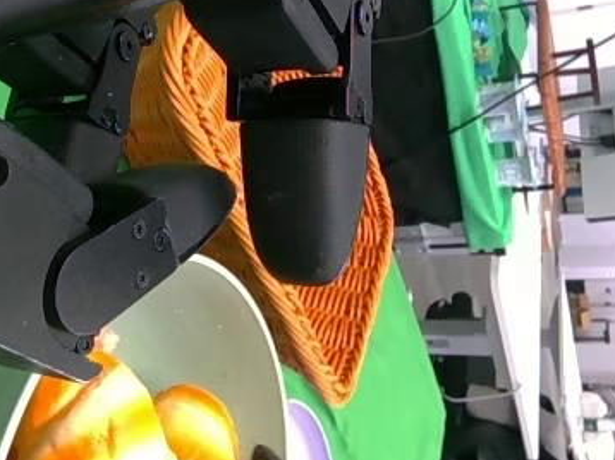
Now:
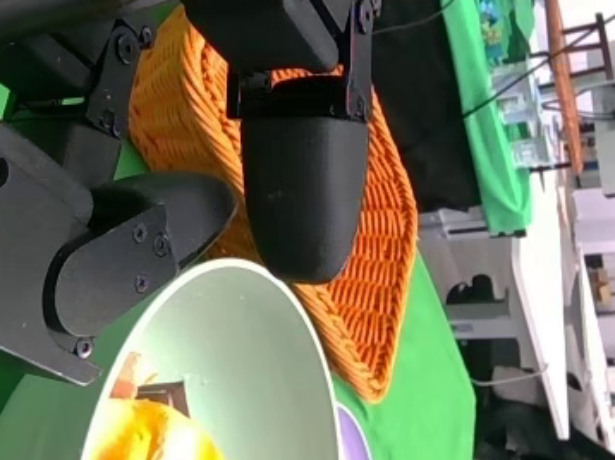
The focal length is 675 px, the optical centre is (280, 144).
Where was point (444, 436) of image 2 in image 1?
[411, 448]
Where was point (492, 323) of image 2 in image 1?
[468, 340]
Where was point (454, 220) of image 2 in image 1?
[435, 235]
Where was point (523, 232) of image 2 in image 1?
[502, 251]
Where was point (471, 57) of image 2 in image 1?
[460, 74]
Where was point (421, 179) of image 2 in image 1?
[404, 192]
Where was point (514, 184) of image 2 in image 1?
[496, 202]
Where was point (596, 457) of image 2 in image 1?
out of view
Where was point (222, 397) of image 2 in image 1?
hidden
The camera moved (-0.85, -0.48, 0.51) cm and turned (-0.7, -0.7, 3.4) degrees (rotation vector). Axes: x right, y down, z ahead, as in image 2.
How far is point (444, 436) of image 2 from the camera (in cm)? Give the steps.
Same point in image 1: (411, 448)
Lens distortion: small
Without the rotation = (411, 448) rotated by (0.7, 0.7, -3.4) degrees = (436, 430)
Parallax in x = 436 - 444 = -8 px, too small to triangulate
Depth by eye ≈ 81.4 cm
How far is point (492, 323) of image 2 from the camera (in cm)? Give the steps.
Same point in image 1: (468, 340)
Lens distortion: small
Without the rotation = (468, 340) rotated by (0.7, 0.7, -3.4) degrees = (487, 320)
Parallax in x = 487 - 492 = -5 px, too small to triangulate
Depth by eye ≈ 142.3 cm
